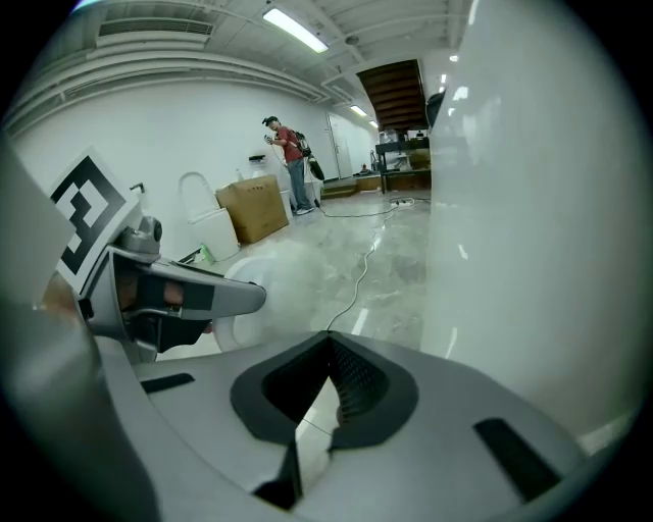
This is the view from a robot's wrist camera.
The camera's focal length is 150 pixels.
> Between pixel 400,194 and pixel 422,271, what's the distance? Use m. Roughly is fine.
2.07 metres.
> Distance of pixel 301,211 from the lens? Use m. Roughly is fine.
2.28 metres.
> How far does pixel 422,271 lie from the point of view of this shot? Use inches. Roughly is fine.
25 inches.
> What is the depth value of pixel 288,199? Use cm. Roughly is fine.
202 centimetres.
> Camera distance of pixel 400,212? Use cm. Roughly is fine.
141 centimetres.
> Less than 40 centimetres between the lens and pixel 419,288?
No.
